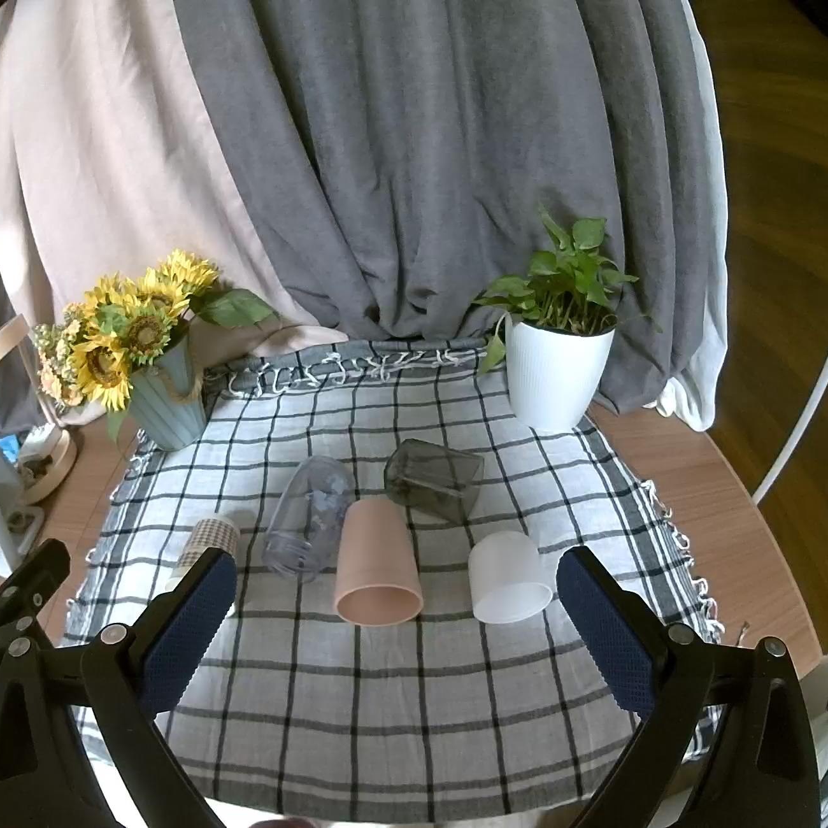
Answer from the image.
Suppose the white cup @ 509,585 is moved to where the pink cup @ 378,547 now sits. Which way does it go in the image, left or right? left
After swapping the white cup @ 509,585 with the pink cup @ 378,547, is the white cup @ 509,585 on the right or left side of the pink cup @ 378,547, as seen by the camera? left
